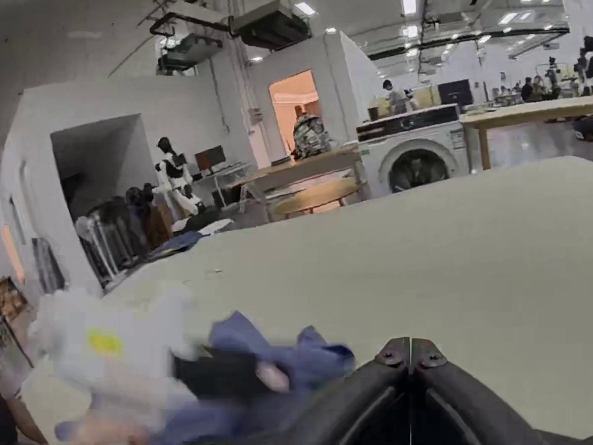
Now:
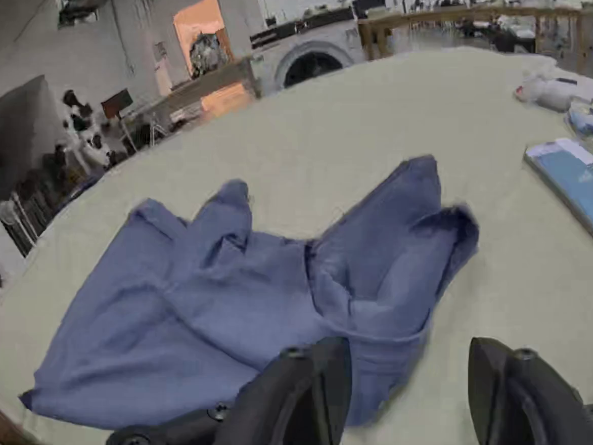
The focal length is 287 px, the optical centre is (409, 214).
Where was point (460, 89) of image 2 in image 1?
[591, 227]
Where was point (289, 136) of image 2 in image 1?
[428, 272]
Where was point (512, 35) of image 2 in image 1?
out of view
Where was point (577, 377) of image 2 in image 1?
out of view
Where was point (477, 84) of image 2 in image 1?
out of view
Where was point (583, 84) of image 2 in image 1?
out of view
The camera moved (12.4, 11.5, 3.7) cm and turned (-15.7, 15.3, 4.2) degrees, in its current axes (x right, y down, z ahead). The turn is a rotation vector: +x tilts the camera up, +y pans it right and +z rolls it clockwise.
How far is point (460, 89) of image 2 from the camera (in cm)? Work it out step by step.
Same point in image 1: (591, 227)
Lens distortion: too large to triangulate
Depth ≈ 57.6 cm
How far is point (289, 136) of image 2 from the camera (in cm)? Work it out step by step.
Same point in image 1: (428, 272)
Lens distortion: too large to triangulate
Depth ≈ 52.3 cm
